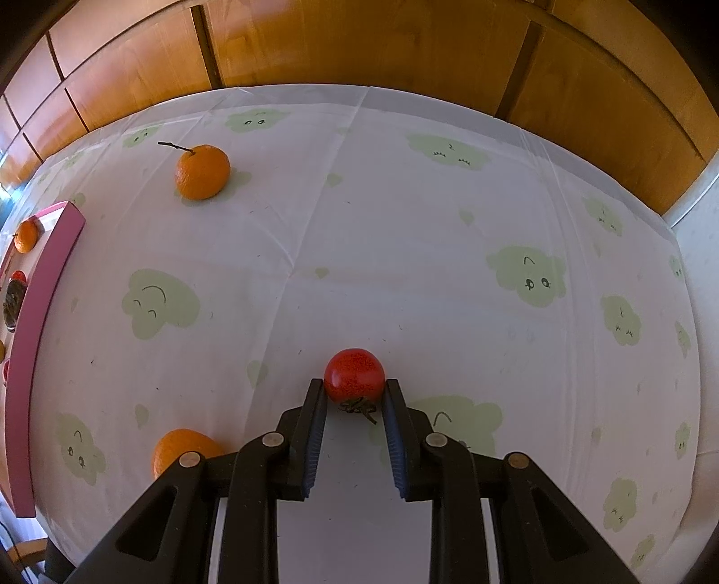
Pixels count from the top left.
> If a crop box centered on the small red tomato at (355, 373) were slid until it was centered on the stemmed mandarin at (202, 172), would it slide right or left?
left
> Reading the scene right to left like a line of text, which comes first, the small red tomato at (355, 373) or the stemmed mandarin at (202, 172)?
the small red tomato
